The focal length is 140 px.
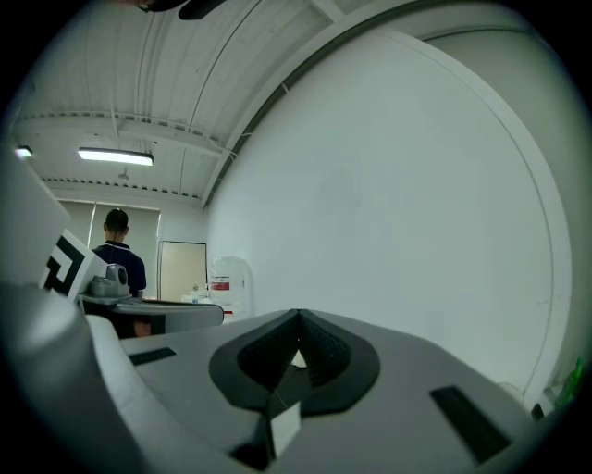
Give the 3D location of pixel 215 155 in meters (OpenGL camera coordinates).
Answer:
(-1.174, 1.189, -1.618)

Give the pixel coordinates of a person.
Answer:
[121,253]

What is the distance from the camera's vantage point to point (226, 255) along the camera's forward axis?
1.50 m

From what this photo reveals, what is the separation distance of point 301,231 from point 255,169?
2.838ft

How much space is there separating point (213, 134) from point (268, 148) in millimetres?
1222

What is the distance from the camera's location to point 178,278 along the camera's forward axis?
85.57 inches

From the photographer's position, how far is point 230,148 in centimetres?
155.6

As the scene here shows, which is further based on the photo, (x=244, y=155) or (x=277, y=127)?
(x=244, y=155)

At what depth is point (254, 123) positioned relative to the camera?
1341 mm

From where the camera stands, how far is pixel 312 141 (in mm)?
651

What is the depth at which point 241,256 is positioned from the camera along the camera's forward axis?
1.15 meters

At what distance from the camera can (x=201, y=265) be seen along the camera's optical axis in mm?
2521

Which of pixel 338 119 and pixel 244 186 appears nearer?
pixel 338 119

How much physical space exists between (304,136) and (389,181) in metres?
0.58

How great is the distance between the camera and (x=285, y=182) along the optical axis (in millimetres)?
786

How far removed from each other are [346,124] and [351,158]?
7.84 inches

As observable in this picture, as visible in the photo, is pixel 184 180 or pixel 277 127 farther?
pixel 184 180

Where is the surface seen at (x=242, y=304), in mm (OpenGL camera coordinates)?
(-435, -507, -997)
